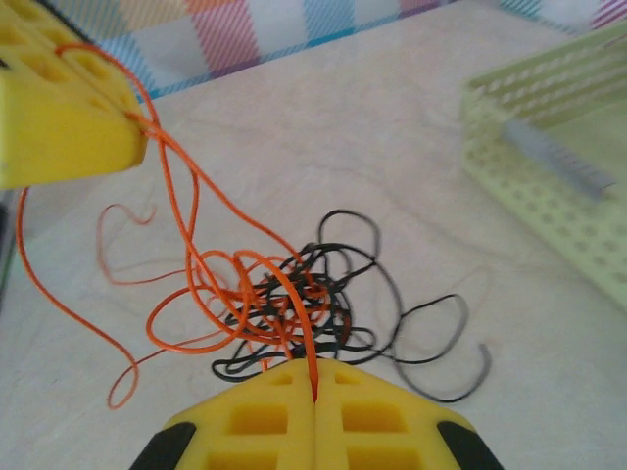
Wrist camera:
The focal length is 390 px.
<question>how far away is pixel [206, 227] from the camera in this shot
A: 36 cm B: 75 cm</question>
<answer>A</answer>
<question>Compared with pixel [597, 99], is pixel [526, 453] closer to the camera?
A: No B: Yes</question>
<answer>B</answer>
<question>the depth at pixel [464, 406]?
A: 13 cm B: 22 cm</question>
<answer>B</answer>
